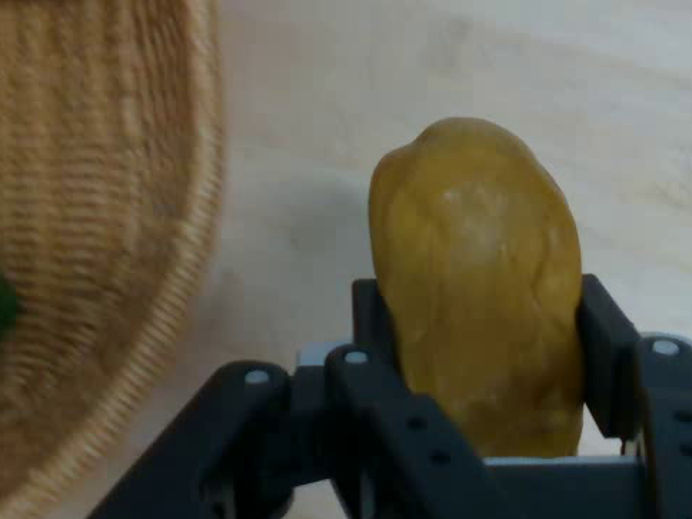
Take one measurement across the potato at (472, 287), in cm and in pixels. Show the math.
Physical size ≈ 4.1 cm
Edge pixels: (379, 287), (581, 287)
Apparent size = 581 − 379 = 202 px
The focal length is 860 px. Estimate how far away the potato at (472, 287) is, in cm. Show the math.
Depth = focal length × physical size ÷ apparent size = 860 × 4.1 ÷ 202 = 17.5 cm
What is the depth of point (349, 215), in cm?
31.7
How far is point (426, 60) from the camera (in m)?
0.329
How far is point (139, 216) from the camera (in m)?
0.319
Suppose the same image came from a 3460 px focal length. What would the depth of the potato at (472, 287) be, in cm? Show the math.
Depth = focal length × physical size ÷ apparent size = 3460 × 4.1 ÷ 202 = 70.2 cm
